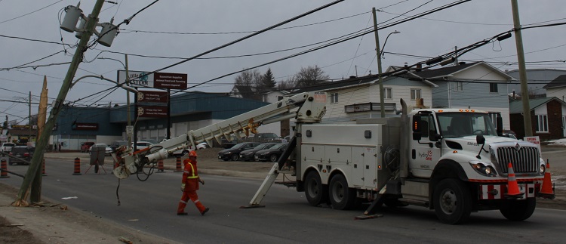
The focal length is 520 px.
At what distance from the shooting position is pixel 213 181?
80.3 feet

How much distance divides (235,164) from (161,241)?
27.2 metres

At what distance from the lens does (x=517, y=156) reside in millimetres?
10727

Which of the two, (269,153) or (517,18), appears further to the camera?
(269,153)

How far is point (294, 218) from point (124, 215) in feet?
14.6

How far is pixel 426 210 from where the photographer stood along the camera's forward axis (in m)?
14.2

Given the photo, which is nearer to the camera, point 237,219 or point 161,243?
point 161,243

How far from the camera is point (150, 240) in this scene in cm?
952

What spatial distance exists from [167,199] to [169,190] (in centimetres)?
317

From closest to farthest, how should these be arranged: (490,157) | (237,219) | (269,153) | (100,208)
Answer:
(490,157) → (237,219) → (100,208) → (269,153)

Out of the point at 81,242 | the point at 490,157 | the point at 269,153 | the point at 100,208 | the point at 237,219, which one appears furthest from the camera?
the point at 269,153

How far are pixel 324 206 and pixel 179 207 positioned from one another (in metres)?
4.12

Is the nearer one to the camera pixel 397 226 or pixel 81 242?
pixel 81 242

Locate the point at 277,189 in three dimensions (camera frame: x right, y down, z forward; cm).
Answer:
(-23, 270, 2077)

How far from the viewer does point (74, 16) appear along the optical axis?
1488 centimetres

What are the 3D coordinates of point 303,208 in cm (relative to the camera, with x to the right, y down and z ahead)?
(58, 242, 1470)

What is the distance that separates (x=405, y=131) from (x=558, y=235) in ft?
13.3

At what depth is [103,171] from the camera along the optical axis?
3353 centimetres

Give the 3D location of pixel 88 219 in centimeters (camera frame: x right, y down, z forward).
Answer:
(-444, 222, 1193)

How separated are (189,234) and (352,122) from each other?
6201mm

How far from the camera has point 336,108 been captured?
49469 mm

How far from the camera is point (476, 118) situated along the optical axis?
12070 mm

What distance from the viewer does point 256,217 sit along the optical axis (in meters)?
12.8
